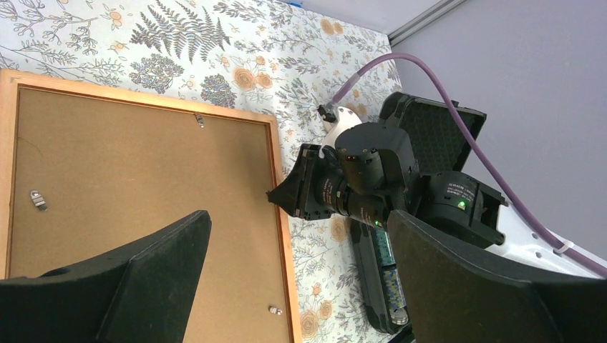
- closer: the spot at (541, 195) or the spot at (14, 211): spot at (14, 211)
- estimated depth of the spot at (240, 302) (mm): 415
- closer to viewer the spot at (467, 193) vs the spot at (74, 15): spot at (467, 193)
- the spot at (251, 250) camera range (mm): 444
